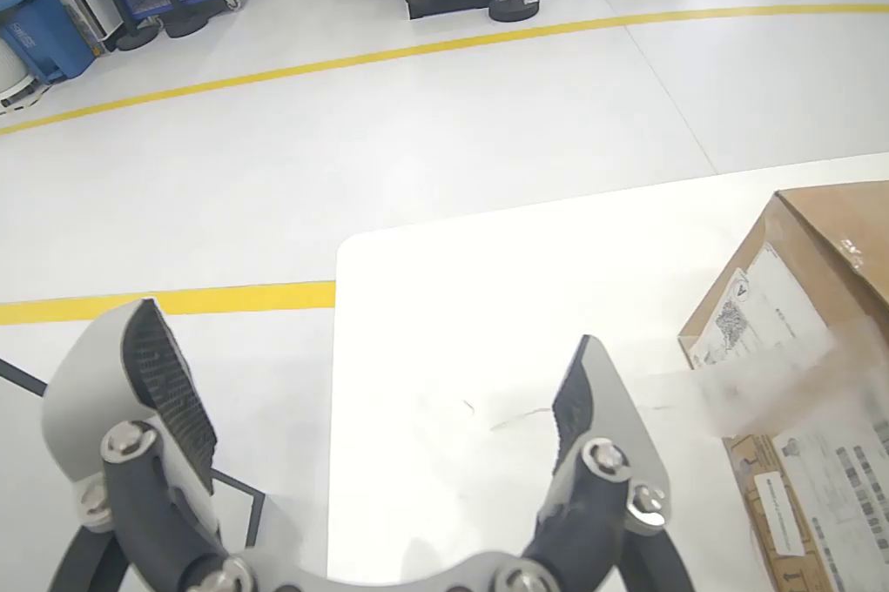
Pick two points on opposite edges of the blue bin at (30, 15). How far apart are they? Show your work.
Physical size ≈ 39.0 cm
Edges: (13, 48), (70, 16)
Apparent size = √((70 - 13)² + (48 - 16)²) = 65 px
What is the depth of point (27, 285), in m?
1.469
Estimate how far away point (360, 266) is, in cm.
47.4
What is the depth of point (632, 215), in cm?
44.8
